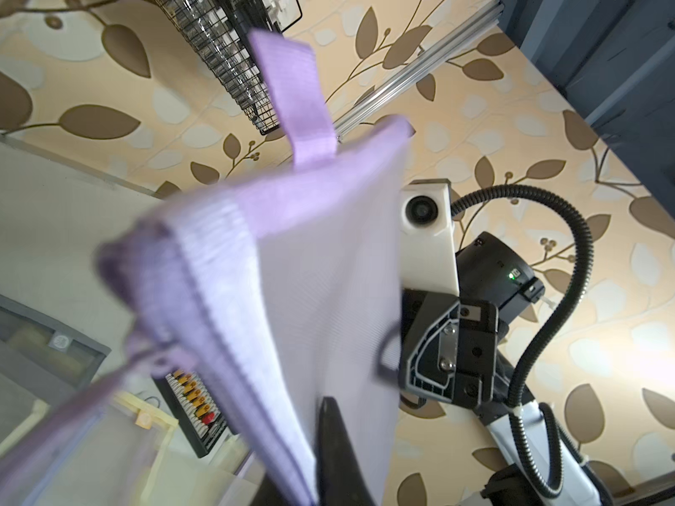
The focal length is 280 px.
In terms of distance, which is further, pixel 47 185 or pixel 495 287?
pixel 47 185

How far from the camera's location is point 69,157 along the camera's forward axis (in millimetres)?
465

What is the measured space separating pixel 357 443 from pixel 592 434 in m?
0.771

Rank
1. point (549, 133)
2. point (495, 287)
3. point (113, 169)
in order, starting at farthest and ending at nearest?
point (549, 133), point (113, 169), point (495, 287)

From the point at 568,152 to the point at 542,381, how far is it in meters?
0.493

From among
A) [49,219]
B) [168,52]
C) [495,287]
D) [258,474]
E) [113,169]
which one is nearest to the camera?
[495,287]

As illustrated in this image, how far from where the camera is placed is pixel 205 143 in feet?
2.025

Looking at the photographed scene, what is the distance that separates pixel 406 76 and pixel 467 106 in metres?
0.178

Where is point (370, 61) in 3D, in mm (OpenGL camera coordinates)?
(76, 432, -690)

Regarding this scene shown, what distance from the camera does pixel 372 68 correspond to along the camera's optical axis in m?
0.717

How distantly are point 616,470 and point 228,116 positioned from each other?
1.053 metres

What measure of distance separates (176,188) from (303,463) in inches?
29.84

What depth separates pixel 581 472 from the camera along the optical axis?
32.0 cm

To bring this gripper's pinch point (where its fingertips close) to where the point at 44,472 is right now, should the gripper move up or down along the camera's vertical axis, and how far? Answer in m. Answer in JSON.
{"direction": "down", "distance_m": 0.153}

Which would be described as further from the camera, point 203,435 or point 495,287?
point 203,435

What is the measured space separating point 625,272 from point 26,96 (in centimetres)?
111.8

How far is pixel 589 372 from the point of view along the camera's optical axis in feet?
2.123

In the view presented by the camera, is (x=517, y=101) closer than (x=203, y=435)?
No

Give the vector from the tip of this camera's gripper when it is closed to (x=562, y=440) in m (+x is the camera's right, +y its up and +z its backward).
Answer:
(0.242, -0.135, -0.223)

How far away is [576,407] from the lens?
64.5 cm

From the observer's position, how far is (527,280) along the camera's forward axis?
268mm

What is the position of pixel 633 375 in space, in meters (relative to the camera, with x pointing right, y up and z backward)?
(0.599, -0.234, -0.630)

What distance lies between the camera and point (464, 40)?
0.772 meters

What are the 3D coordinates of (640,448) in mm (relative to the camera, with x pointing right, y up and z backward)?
(598, -365, -614)

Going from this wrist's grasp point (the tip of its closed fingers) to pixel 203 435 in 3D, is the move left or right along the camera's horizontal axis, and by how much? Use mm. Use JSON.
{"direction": "left", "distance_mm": 198}

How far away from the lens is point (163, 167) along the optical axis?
0.604 meters

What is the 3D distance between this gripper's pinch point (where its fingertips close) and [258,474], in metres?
0.506
